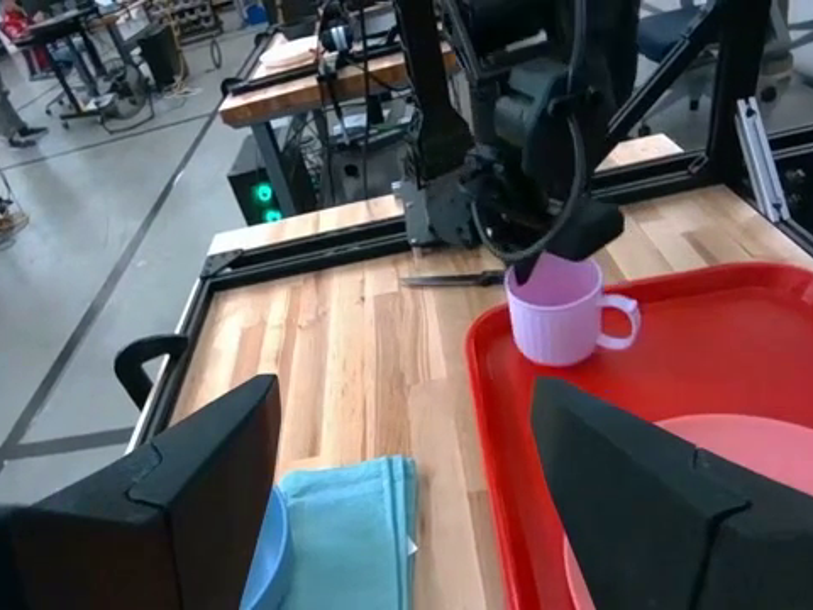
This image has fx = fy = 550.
Operator: Ignoring left and right, is the blue bowl @ 276,566 up or down from the pink mug @ 573,307 in the picture?
Robot: down
Operator: From the camera's view, compared with the blue bowl @ 276,566, is the pink mug @ 573,307 right or left?
Robot: right
